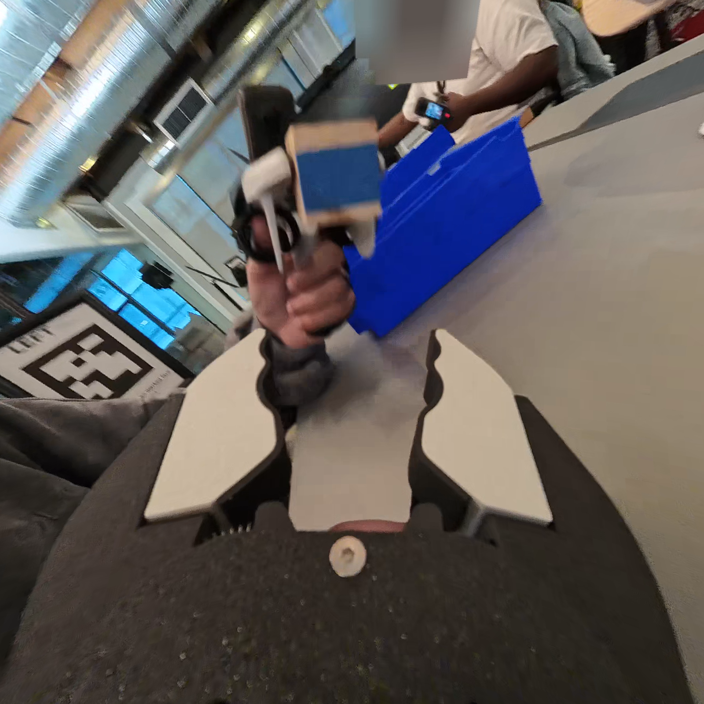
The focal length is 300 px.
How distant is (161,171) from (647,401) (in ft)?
17.15

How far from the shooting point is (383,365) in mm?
354

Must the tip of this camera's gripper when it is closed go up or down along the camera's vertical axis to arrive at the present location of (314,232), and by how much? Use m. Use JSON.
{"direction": "up", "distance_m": 0.086}

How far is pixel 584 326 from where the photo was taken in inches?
7.96

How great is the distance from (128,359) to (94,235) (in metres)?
4.28

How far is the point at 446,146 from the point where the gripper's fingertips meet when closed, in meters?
0.98

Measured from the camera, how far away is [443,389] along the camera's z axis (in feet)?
0.30

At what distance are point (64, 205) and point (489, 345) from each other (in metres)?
5.17

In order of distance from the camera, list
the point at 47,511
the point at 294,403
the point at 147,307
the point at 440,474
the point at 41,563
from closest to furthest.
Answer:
the point at 440,474 → the point at 41,563 → the point at 47,511 → the point at 294,403 → the point at 147,307

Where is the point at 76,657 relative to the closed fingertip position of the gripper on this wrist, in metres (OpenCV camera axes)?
(-0.038, 0.052, -0.103)

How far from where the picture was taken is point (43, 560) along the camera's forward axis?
0.24 metres

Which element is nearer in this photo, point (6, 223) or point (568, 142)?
point (568, 142)

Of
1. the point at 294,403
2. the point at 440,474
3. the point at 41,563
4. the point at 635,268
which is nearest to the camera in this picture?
the point at 440,474

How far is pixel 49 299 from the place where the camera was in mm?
3944

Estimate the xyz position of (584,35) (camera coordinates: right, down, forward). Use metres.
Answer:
(0.712, -0.969, 0.904)

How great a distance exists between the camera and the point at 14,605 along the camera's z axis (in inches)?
8.40

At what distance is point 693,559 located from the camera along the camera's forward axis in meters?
0.10

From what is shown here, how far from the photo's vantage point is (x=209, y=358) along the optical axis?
4.48 meters

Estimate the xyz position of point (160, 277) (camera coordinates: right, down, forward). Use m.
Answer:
(-2.278, -0.885, 3.505)

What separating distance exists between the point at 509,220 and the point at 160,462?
43.0 cm

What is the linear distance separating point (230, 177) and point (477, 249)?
5.23 meters

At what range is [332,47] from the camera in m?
3.84

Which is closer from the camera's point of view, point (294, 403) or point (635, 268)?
point (635, 268)

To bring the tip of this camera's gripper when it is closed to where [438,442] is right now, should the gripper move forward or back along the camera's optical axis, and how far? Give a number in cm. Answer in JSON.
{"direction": "back", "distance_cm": 6.9}

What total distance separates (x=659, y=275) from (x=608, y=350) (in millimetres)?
67

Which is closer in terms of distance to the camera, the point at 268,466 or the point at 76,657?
the point at 76,657

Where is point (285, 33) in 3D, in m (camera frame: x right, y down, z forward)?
(-0.816, -3.899, 3.621)
